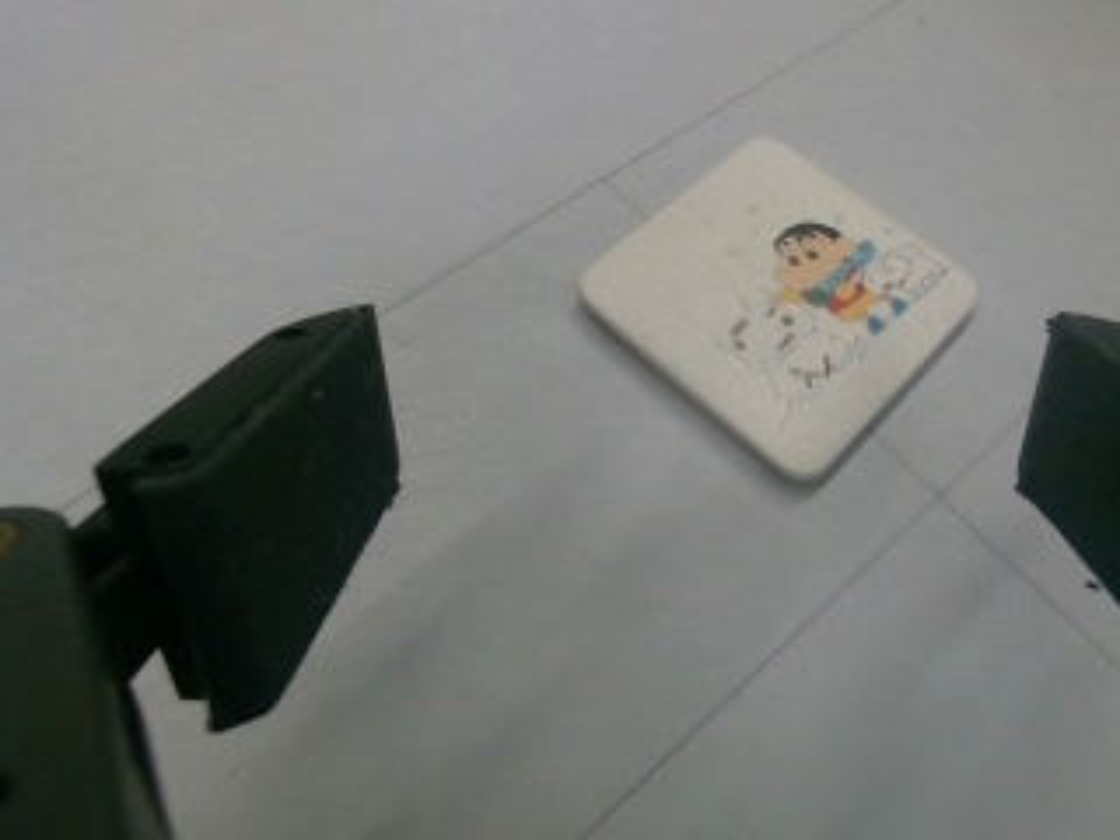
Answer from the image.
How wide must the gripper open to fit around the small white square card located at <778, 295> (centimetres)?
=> Around 5.6 cm across.
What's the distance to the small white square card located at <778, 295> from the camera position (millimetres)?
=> Approximately 141 mm.
